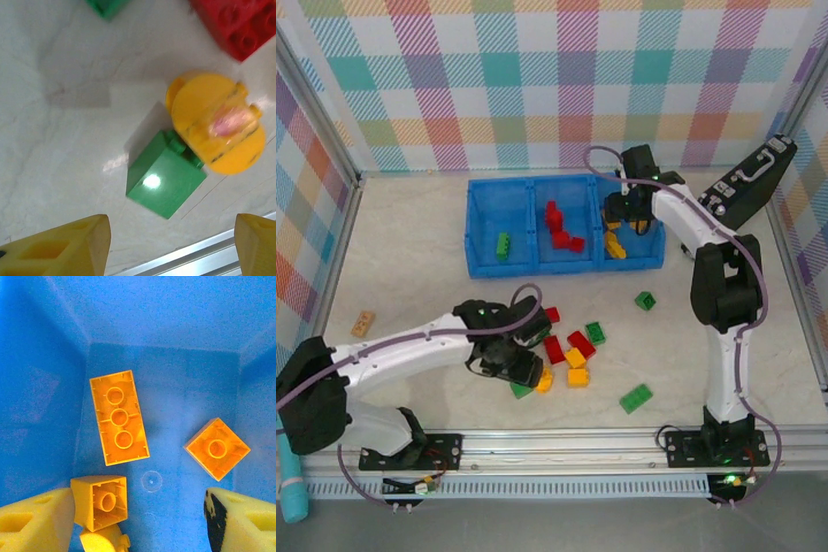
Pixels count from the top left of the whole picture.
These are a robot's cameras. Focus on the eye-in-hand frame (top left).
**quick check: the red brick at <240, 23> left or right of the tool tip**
Right

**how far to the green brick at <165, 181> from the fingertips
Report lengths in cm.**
4.3 cm

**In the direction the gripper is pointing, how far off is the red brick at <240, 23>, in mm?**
62 mm

